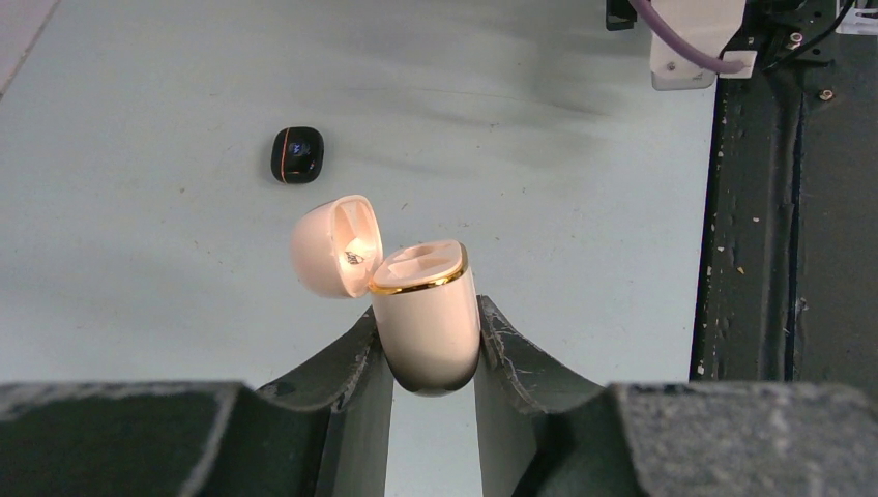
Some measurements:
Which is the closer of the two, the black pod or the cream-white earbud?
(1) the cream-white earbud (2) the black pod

1

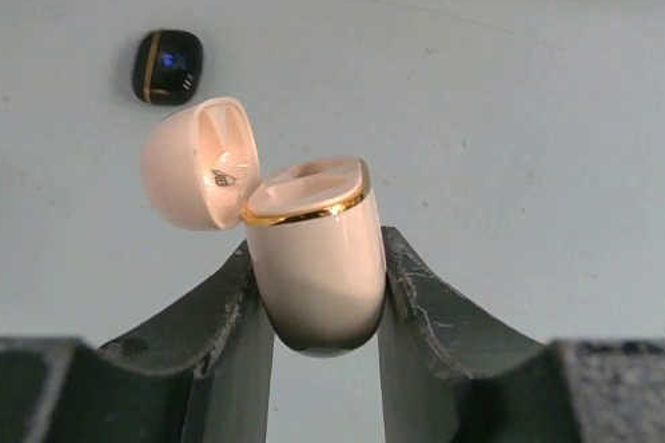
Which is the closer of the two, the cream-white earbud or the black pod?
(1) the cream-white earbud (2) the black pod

1

